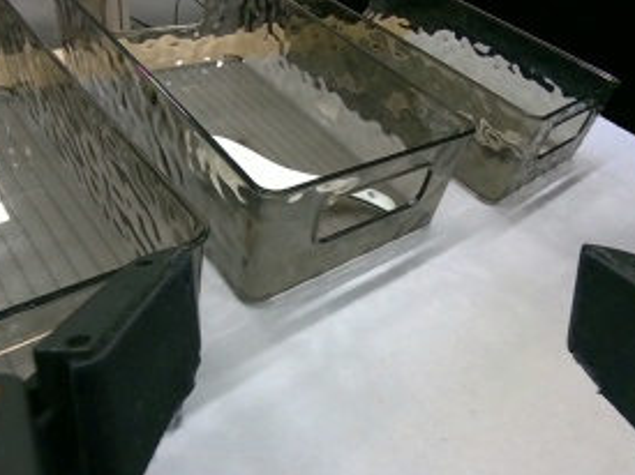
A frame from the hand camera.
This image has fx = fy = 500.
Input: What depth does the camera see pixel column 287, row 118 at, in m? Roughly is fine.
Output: Roughly 0.40 m.
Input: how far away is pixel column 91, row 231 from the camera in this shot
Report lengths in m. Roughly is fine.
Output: It's about 0.28 m away.
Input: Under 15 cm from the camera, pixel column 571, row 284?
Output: No.
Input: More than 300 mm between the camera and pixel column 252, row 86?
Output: Yes.
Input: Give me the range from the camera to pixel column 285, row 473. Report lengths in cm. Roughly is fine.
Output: It's 20 cm away.
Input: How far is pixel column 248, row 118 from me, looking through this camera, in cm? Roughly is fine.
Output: It's 39 cm away.
